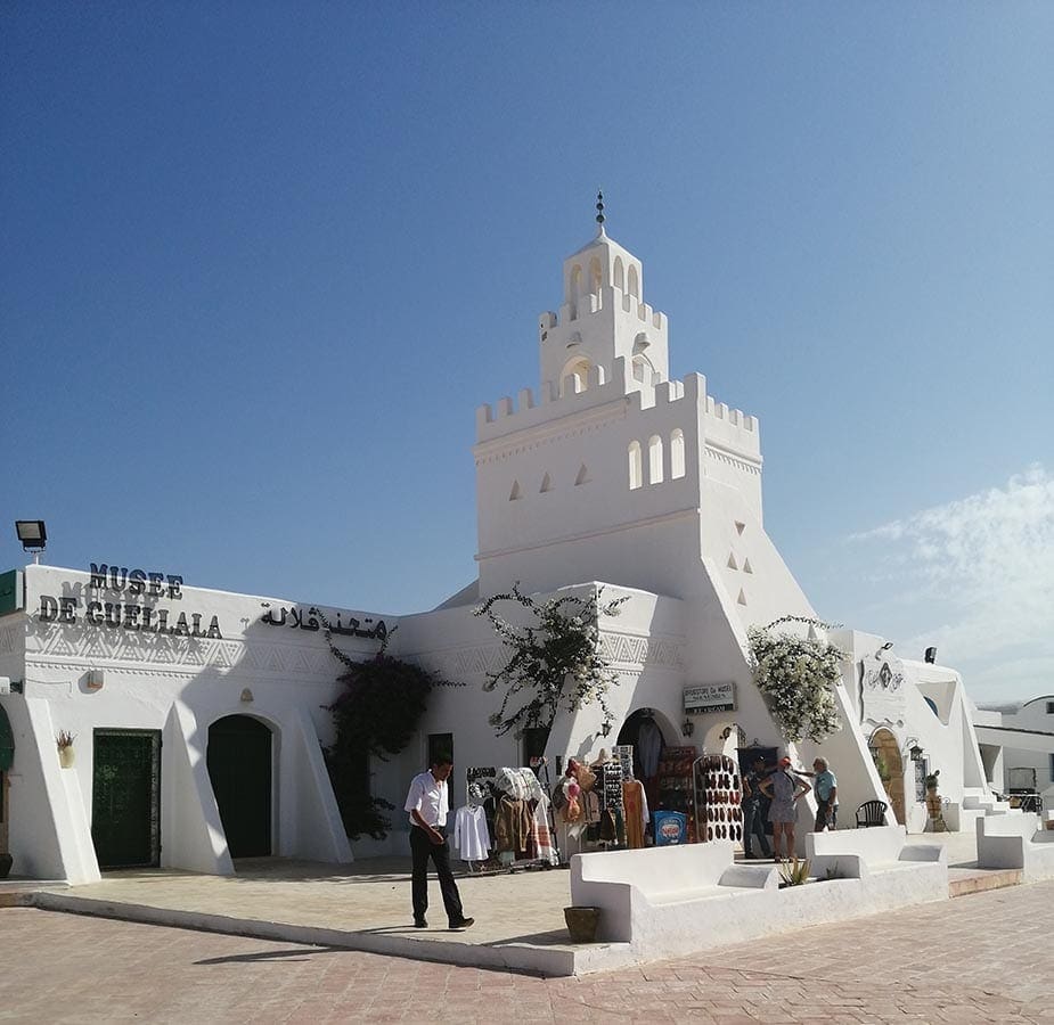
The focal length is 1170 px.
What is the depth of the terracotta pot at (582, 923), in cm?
903.1
